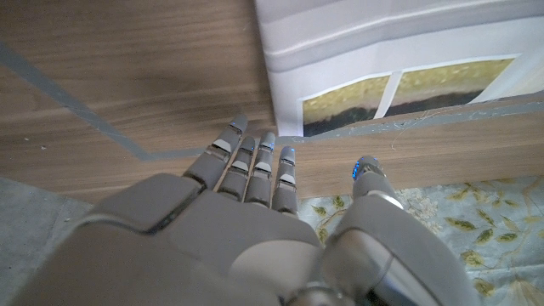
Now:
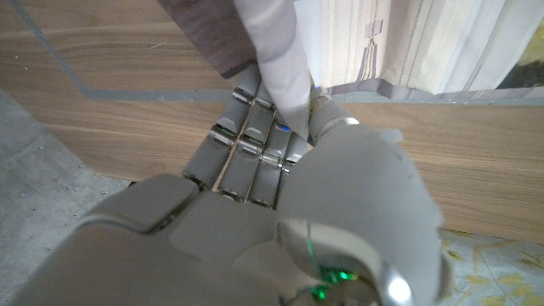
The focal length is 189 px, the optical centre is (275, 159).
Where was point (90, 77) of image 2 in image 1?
[157, 142]
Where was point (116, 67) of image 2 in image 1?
[205, 127]
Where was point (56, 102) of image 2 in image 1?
[88, 171]
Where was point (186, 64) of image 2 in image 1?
hidden
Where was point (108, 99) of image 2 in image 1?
[176, 157]
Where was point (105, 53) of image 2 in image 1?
[195, 116]
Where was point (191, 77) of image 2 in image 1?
hidden
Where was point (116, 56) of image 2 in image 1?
[212, 117]
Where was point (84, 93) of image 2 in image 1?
[140, 157]
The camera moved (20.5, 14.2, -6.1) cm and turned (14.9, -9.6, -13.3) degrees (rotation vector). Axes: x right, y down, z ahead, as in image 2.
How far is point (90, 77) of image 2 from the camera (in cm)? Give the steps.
Same point in image 1: (157, 142)
Lens distortion: small, but non-square pixels can throw off triangulation
Depth by eye ≈ 31.5 cm
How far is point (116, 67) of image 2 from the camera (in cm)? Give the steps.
Same point in image 1: (205, 127)
Lens distortion: small, but non-square pixels can throw off triangulation
Depth by eye ≈ 29.1 cm
